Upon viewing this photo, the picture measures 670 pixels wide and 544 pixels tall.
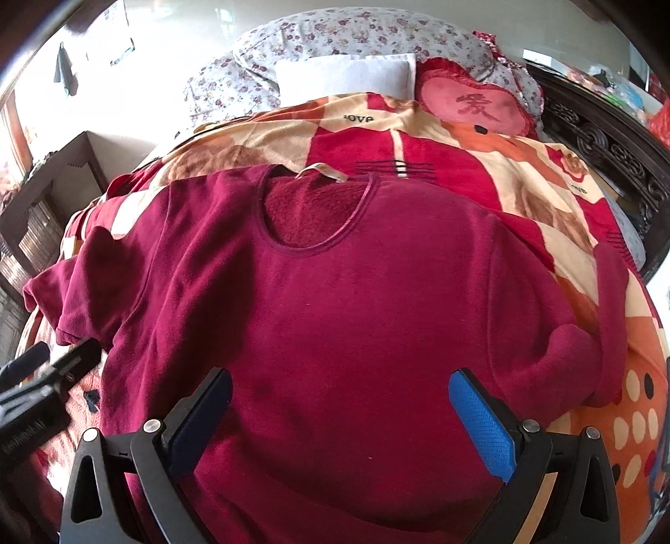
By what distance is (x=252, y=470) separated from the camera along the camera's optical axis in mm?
119

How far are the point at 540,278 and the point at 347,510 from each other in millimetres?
217

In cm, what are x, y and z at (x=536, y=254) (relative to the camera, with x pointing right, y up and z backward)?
(19.0, 4.0, -19.0)

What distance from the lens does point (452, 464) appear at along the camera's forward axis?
0.12m

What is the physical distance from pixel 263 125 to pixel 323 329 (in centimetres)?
34.9

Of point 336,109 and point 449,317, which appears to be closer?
point 449,317

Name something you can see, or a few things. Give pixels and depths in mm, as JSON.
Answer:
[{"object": "patterned bed blanket", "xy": [481, 167], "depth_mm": 300}, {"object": "white pillow", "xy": [344, 77], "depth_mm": 502}, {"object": "small maroon fleece shirt", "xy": [356, 301], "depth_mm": 174}, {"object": "red heart cushion", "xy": [473, 104], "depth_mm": 509}]

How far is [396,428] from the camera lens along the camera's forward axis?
0.442 ft

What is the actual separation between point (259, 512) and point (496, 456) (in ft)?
0.39

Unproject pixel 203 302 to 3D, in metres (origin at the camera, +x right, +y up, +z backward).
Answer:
(-0.099, -0.004, -0.173)

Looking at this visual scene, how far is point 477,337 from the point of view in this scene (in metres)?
0.15

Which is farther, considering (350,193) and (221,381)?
(350,193)

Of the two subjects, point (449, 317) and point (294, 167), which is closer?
point (449, 317)

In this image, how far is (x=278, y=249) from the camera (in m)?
0.20

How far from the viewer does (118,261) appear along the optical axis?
20.4 centimetres

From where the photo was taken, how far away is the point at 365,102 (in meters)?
0.39

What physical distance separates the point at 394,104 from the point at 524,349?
471 millimetres

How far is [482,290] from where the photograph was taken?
16.0 centimetres
